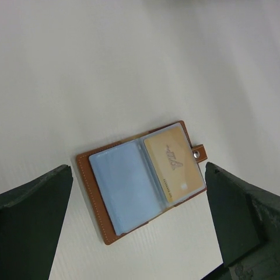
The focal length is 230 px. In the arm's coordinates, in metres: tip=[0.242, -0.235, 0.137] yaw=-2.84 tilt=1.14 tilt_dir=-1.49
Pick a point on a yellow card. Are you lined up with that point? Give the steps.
Yellow card: at (172, 163)
Spot straight below the gripper: (93, 178)
Gap right in the picture: about 0.101 m
Gap up in the picture: about 0.022 m
Picture right, in the arm's axes = (cos(yaw), sin(yaw)) = (cos(-2.84), sin(-2.84)) = (-0.955, -0.297)
Picture up, in the arm's axes = (-sin(yaw), cos(yaw)) = (0.297, -0.955)
Move = gap right * picture right + gap up * picture up = 0.101 * (-0.955, -0.297) + 0.022 * (0.297, -0.955) = (-0.090, -0.051) m
New position = tip + move = (0.242, -0.235) + (-0.090, -0.051) = (0.152, -0.286) m
Distance to move = sqrt((-0.090)^2 + (-0.051)^2) = 0.103 m
Lined up (within 0.02 m)? 0.103 >= 0.02, so no
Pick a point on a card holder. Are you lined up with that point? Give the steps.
Card holder: at (141, 181)
Spot straight below the gripper: (93, 178)
Gap right in the picture: about 0.058 m
Gap up in the picture: about -0.001 m
Picture right, in the arm's axes = (cos(yaw), sin(yaw)) = (cos(-2.84), sin(-2.84)) = (-0.955, -0.297)
Picture up, in the arm's axes = (-sin(yaw), cos(yaw)) = (0.297, -0.955)
Move = gap right * picture right + gap up * picture up = 0.058 * (-0.955, -0.297) + (-0.001) * (0.297, -0.955) = (-0.056, -0.016) m
New position = tip + move = (0.242, -0.235) + (-0.056, -0.016) = (0.186, -0.251) m
Distance to move = sqrt((-0.056)^2 + (-0.016)^2) = 0.058 m
Lined up (within 0.02 m)? 0.058 >= 0.02, so no
